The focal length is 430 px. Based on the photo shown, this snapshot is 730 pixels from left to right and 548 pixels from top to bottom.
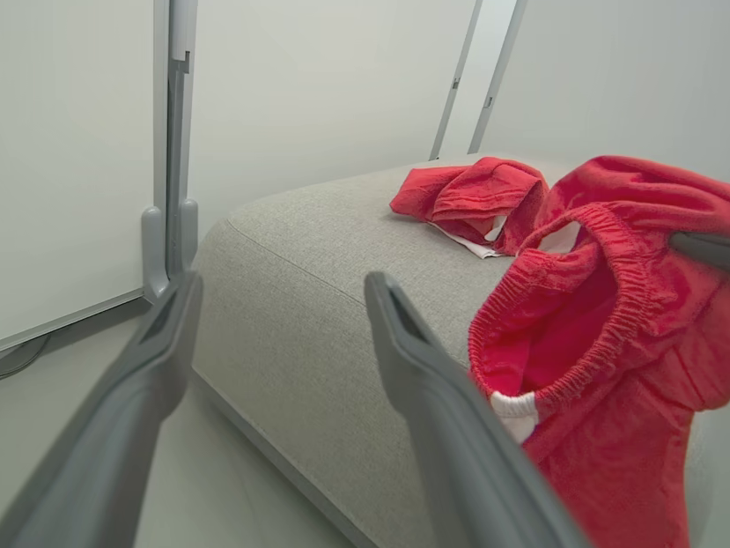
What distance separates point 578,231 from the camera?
0.258 metres

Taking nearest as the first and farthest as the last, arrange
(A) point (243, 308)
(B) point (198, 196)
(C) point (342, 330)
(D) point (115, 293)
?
(C) point (342, 330) → (A) point (243, 308) → (D) point (115, 293) → (B) point (198, 196)

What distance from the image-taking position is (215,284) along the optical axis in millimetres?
501

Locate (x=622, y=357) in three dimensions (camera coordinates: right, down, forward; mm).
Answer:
(123, 40, 228)

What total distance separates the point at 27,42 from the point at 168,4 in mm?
215

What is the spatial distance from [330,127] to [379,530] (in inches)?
33.19

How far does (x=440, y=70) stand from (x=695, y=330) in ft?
4.098

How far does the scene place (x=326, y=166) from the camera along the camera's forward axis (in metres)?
1.073

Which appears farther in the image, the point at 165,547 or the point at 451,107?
the point at 451,107

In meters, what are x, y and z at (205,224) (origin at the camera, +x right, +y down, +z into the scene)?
(-0.321, -0.101, 0.830)

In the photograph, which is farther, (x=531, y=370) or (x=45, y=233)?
(x=45, y=233)

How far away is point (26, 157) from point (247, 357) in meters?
0.403

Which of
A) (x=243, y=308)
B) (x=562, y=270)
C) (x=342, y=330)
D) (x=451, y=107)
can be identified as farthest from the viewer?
(x=451, y=107)

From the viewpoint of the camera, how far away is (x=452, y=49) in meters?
1.285

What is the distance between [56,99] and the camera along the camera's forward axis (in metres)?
0.502

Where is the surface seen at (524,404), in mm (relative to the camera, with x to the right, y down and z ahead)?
(77, 64, 226)

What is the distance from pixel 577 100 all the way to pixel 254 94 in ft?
2.865

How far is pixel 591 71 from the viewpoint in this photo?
45.45 inches

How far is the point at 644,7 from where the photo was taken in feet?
3.446

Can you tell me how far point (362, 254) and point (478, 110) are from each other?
107.5 centimetres

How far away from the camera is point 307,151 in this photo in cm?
99.1

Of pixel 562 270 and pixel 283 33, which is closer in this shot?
pixel 562 270

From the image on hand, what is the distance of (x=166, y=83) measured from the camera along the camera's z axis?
24.99 inches
